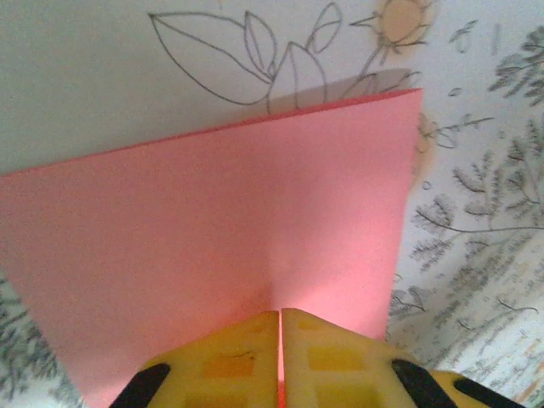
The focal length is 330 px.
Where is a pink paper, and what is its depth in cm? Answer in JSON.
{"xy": [138, 248], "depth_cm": 7.0}
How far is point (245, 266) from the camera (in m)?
0.085
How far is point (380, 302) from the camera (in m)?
0.124
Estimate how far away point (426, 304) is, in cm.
14.4
